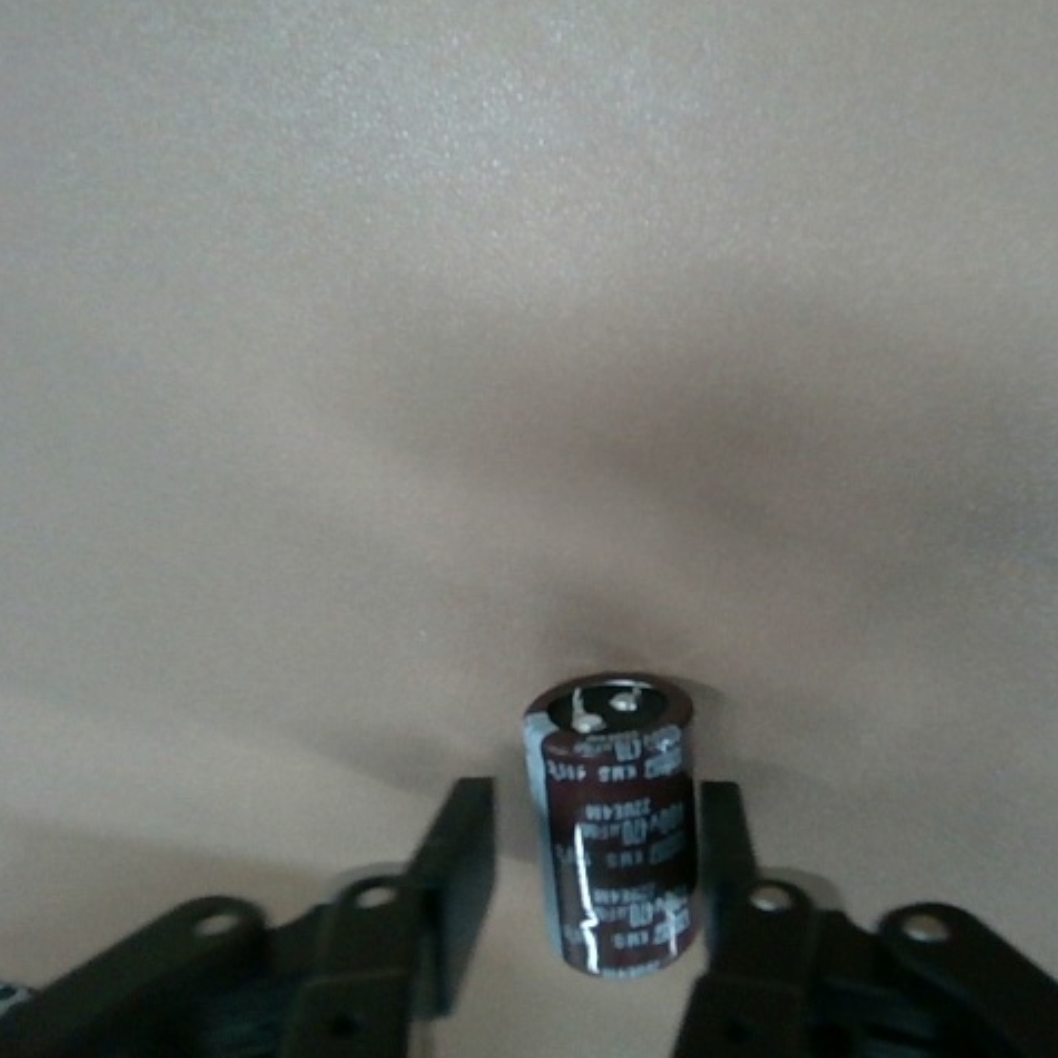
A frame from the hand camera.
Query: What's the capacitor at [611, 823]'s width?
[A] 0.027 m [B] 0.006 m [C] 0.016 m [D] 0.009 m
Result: [A] 0.027 m
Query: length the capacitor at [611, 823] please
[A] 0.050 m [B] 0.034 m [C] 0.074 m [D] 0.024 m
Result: [A] 0.050 m
